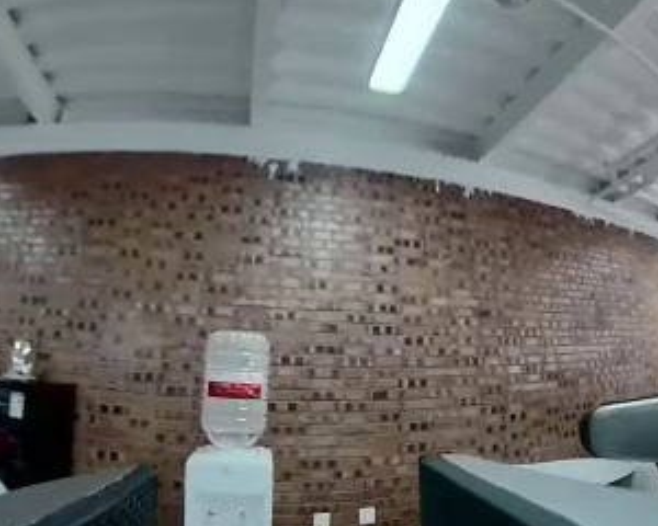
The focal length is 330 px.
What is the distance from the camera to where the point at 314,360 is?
5.555ft

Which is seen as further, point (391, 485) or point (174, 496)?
point (391, 485)

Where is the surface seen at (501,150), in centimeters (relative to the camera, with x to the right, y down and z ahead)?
(142.5, -94.9, 258.7)

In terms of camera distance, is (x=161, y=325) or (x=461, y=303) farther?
(x=461, y=303)

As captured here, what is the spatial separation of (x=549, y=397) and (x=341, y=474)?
1.560m

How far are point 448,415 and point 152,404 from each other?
1644mm

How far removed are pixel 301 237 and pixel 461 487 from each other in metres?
1.855

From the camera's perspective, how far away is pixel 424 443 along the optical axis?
5.530 ft

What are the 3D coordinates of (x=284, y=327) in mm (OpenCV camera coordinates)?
(-236, 342, 1711)

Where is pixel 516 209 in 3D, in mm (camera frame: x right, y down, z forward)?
(1451, -435, 2432)

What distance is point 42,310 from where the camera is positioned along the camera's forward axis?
4.605ft

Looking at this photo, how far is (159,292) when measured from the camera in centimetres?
160.5

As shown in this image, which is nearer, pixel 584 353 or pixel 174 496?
pixel 174 496

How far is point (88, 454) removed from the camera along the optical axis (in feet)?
4.065

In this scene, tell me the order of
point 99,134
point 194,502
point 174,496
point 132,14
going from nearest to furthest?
point 194,502 < point 174,496 < point 132,14 < point 99,134

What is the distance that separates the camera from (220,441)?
40.76 inches

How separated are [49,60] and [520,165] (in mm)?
3558

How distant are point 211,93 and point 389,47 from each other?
1251 millimetres

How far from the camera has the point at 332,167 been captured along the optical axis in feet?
6.941

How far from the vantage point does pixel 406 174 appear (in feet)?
7.374

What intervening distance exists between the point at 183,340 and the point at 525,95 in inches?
103.20

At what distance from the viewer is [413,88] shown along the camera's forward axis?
2085mm

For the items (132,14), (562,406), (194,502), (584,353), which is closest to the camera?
(194,502)
